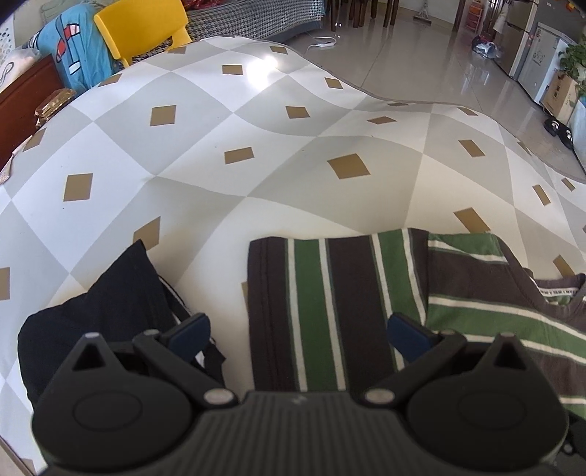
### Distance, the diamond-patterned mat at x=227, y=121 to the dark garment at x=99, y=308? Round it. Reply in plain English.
Approximately 15 inches.

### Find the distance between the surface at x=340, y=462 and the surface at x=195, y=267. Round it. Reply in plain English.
About 9 inches apart.

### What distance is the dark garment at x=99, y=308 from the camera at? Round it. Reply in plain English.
I'd estimate 8 inches.

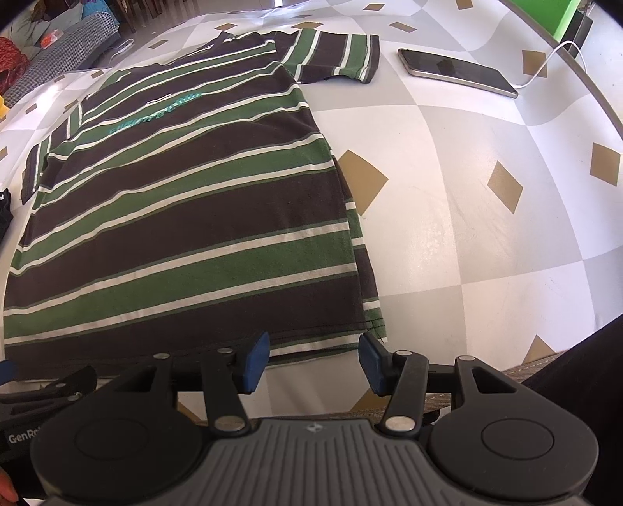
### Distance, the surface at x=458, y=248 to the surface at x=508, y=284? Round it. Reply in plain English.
Approximately 3 inches.

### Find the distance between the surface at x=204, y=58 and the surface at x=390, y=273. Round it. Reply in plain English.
About 16 inches apart.

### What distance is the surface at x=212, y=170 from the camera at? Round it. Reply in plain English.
I'd estimate 9 inches.

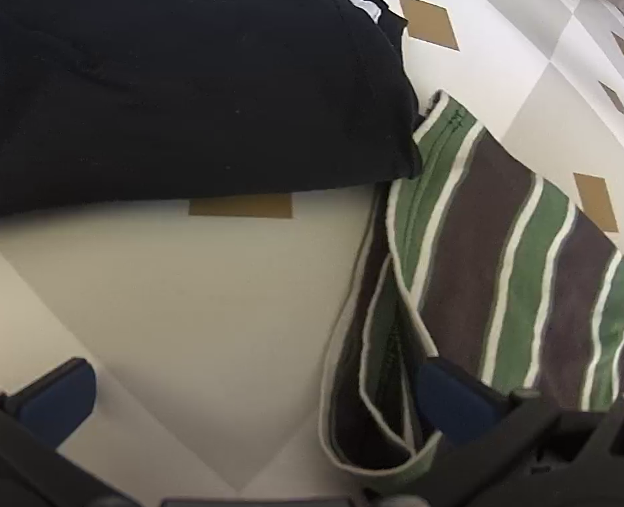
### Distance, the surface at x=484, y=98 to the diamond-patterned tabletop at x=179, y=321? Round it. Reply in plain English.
Approximately 9 inches.

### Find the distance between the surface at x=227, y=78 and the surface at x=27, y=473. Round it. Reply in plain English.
About 7 inches apart.

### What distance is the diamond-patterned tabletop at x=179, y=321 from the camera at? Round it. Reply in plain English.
I'd estimate 7 inches.

